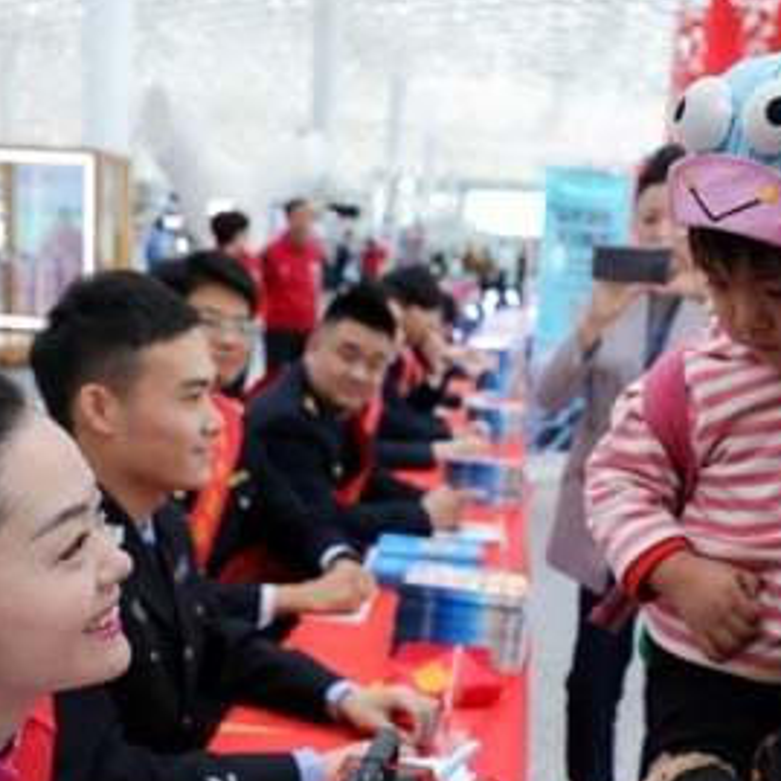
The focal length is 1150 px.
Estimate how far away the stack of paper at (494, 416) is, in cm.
554.5
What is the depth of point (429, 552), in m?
2.697
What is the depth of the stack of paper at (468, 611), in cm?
214.8
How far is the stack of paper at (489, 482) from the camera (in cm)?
389.6
